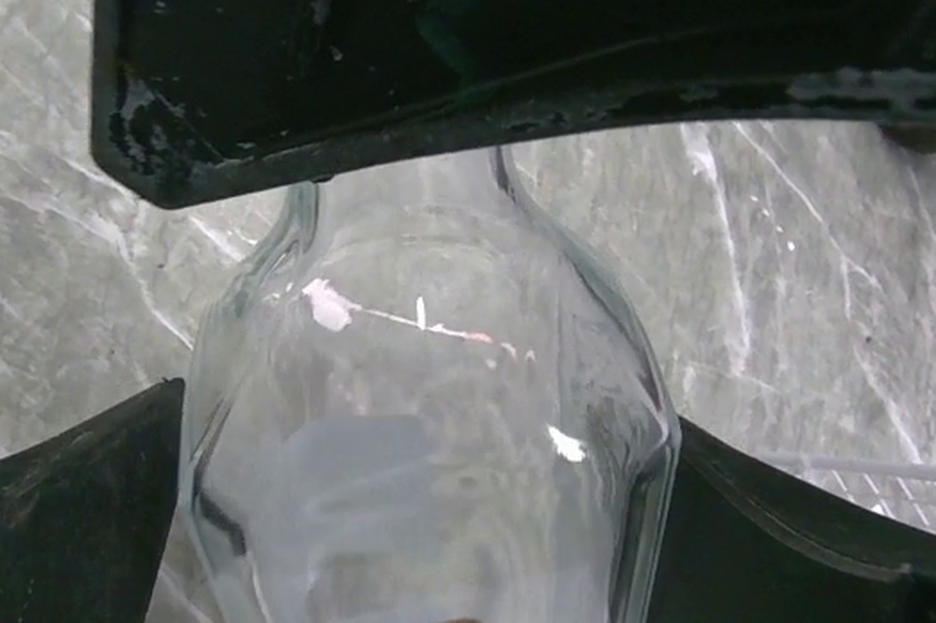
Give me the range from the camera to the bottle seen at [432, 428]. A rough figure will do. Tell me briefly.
It's roughly 9 cm from the lens.
